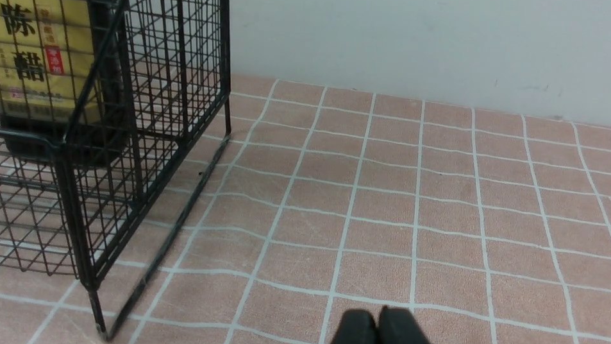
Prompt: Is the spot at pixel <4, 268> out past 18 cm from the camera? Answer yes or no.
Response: Yes

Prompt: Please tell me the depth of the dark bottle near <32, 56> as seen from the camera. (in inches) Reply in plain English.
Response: The dark bottle near <32, 56> appears at a camera distance of 13.6 in.

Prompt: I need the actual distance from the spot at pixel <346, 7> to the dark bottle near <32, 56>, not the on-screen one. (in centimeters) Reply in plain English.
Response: The 3D distance between the spot at pixel <346, 7> and the dark bottle near <32, 56> comes to 30.3 cm.

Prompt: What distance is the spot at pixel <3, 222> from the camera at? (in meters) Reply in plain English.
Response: Looking through the camera, the spot at pixel <3, 222> is about 0.401 m away.

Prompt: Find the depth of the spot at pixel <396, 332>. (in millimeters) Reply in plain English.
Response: The depth of the spot at pixel <396, 332> is 99 mm.

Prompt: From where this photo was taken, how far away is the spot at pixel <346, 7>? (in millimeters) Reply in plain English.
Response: Along the camera's viewing axis, the spot at pixel <346, 7> is 561 mm out.

